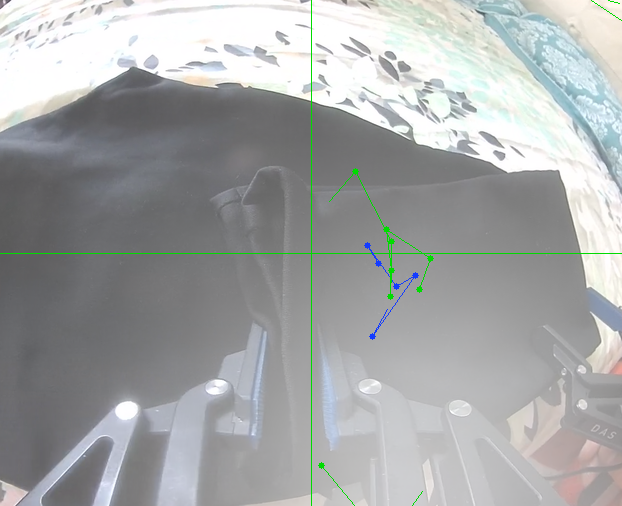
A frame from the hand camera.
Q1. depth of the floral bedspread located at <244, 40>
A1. 23 cm

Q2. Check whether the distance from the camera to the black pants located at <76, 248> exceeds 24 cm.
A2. no

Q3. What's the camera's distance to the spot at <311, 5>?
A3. 31 cm

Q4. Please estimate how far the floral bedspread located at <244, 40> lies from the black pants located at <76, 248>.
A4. 25 cm

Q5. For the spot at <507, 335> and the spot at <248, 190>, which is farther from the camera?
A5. the spot at <507, 335>

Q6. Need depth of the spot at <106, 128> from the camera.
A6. 14 cm

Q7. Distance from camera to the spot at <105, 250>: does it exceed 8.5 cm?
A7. yes

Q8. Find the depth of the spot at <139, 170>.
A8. 13 cm

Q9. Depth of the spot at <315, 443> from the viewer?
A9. 10 cm

